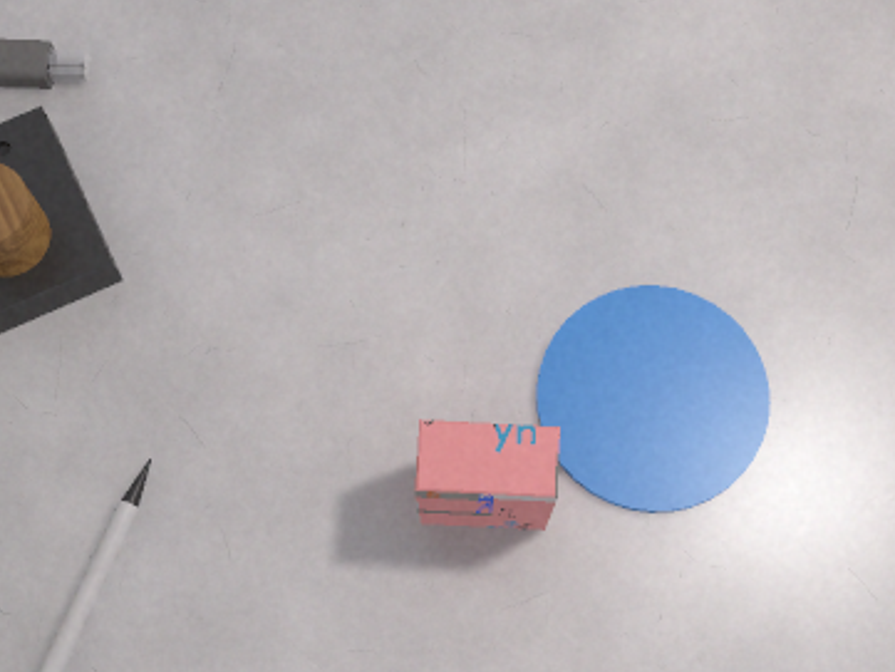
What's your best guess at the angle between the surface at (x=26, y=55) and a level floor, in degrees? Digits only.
1
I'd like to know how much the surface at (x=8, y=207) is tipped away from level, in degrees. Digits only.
0
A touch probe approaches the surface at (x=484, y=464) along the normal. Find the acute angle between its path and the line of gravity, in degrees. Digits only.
0
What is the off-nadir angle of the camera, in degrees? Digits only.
18
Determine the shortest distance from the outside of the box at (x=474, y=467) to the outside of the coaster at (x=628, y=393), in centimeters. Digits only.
0.5
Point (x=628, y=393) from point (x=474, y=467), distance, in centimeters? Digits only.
9.8
